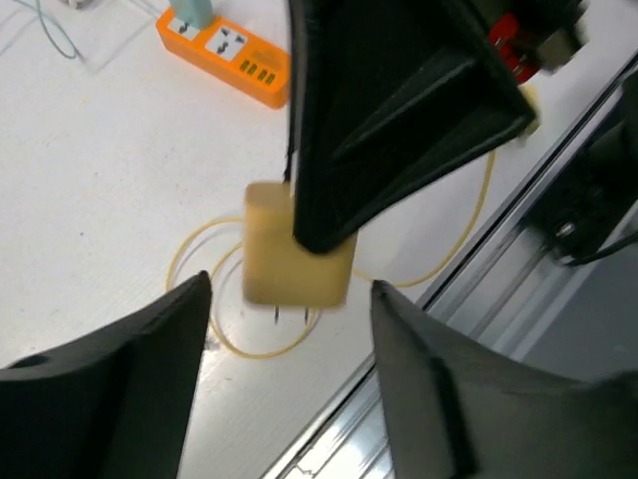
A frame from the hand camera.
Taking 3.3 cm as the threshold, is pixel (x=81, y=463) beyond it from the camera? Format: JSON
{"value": true}
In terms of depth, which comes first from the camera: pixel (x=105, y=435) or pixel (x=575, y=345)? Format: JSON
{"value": "pixel (x=105, y=435)"}
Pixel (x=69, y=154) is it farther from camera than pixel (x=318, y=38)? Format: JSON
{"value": true}
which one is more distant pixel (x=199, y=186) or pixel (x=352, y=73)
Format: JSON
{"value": "pixel (x=199, y=186)"}
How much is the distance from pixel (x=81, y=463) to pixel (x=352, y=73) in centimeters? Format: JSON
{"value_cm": 10.0}
